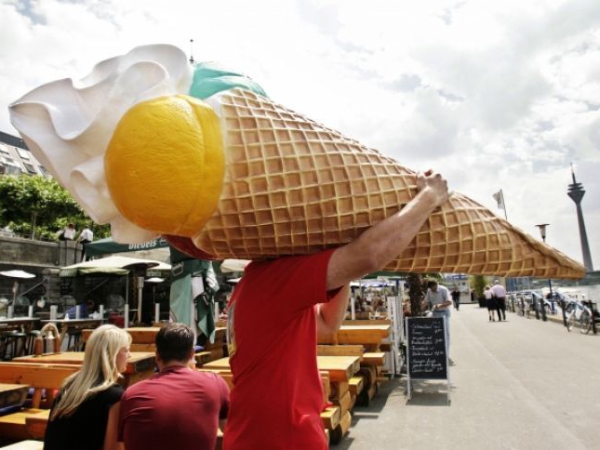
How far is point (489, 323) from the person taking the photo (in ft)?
65.0

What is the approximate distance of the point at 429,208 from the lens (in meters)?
1.56

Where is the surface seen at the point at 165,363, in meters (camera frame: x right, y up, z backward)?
(-0.84, -0.86, -2.74)

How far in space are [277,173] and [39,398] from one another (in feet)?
16.1

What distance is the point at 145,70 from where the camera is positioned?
5.18 ft

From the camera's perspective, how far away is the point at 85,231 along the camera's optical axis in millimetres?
17226

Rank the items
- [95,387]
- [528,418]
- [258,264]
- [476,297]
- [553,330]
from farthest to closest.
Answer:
[476,297] > [553,330] > [528,418] > [95,387] > [258,264]

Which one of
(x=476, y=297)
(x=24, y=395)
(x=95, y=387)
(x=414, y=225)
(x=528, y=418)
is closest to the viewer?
(x=414, y=225)

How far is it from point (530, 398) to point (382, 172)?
21.9 ft

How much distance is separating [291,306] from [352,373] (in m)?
3.96

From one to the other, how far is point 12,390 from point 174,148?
134 inches

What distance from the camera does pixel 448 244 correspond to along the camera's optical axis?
1.66 meters

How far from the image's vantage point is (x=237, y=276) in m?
21.6

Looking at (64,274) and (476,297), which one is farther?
(476,297)

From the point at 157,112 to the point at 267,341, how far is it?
915mm

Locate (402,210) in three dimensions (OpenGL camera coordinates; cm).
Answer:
(36, 5, -155)

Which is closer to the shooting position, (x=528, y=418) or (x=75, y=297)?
(x=528, y=418)

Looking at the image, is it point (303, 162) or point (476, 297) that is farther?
point (476, 297)

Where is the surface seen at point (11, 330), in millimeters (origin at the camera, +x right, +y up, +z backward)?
(-6976, -2554, -10657)

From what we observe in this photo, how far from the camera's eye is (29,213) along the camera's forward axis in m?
28.1

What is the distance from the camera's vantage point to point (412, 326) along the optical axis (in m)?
7.48

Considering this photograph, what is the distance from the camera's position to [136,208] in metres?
1.44

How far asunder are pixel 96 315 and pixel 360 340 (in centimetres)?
806
